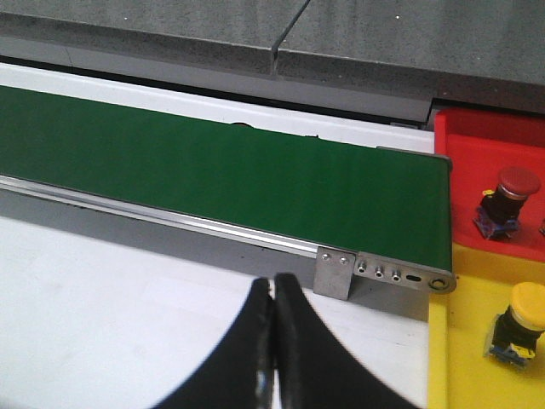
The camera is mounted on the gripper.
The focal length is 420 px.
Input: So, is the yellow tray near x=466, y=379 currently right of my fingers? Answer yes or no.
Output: yes
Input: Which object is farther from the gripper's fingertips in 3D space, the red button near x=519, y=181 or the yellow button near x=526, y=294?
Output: the red button
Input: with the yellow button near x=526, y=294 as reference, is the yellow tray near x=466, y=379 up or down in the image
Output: down
